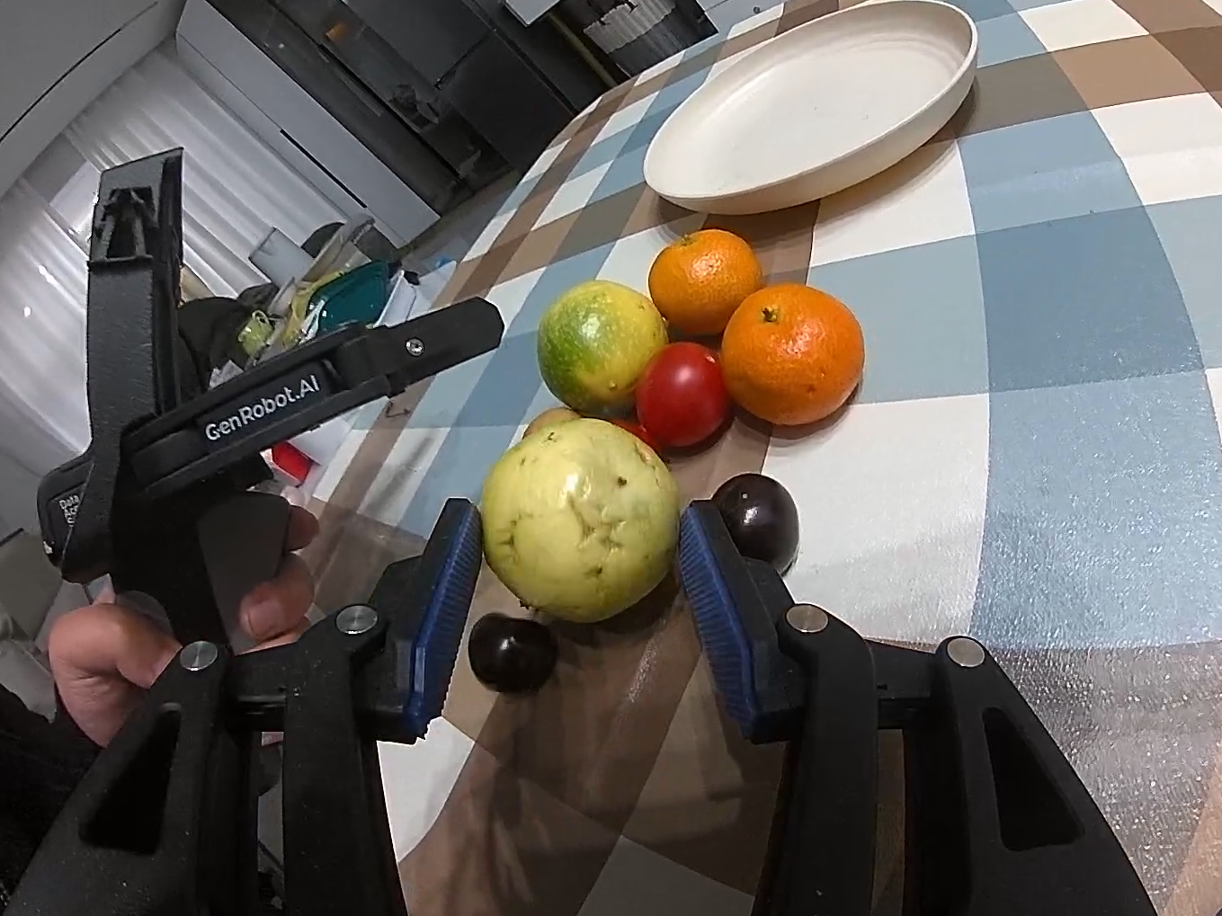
Am I right that the pale green guava @ (581, 520) is wider than 1 in?
Yes
Which has more distance from the camera: the cream plate @ (815, 109) or the pale green guava @ (581, 520)? Reply in plain English.
That's the cream plate.
